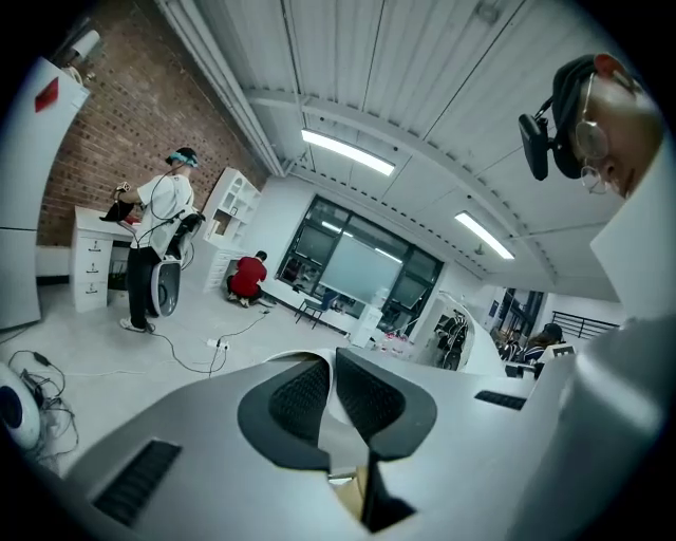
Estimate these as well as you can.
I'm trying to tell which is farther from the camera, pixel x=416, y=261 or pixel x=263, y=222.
pixel x=416, y=261
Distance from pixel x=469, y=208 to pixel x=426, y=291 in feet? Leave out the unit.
7.8
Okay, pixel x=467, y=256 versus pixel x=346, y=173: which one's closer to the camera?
pixel x=346, y=173
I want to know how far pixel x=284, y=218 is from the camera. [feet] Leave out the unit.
10.6
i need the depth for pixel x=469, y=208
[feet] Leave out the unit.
6.1
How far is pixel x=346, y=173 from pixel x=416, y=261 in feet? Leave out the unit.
8.5
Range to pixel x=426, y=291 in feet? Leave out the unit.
12.1
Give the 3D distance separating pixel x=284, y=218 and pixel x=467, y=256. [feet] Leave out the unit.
14.1
